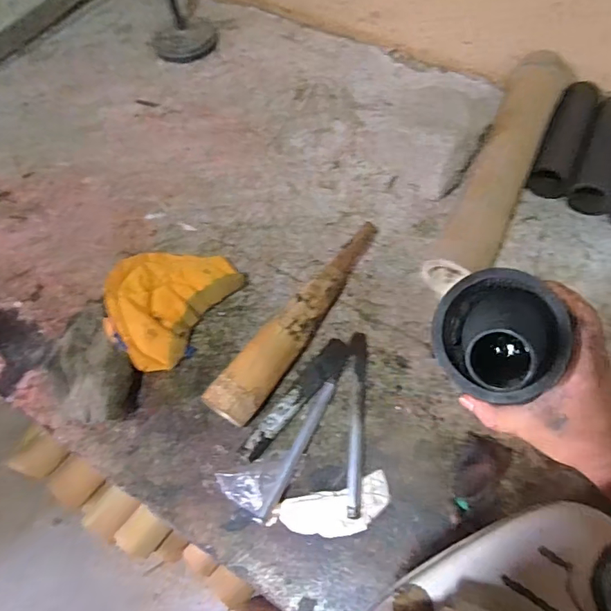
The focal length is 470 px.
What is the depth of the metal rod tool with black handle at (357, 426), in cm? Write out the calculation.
Opposite edges: (359, 333), (354, 520)
Actual size ≈ 19.2 cm
Size in the image = √((359 - 354)² + (520 - 333)²) = 187 px
Depth = focal length · actual size / size in the image = 470 · 19.2 / 187 = 48.3 cm
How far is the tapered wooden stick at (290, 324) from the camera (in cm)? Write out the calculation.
Opposite edges: (377, 228), (214, 412)
Actual size ≈ 27.2 cm
Size in the image = √((377 - 214)² + (412 - 228)²) = 246 px
Depth = focal length · actual size / size in the image = 470 · 27.2 / 246 = 52.0 cm
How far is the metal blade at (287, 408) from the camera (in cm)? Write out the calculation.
Opposite edges: (347, 345), (241, 455)
Actual size ≈ 16.0 cm
Size in the image = √((347 - 241)² + (455 - 345)²) = 153 px
Depth = focal length · actual size / size in the image = 470 · 16.0 / 153 = 49.2 cm
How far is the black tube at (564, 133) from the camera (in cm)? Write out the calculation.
Opposite edges: (585, 81), (542, 197)
Actual size ≈ 17.0 cm
Size in the image = √((585 - 542)² + (197 - 81)²) = 124 px
Depth = focal length · actual size / size in the image = 470 · 17.0 / 124 = 64.4 cm
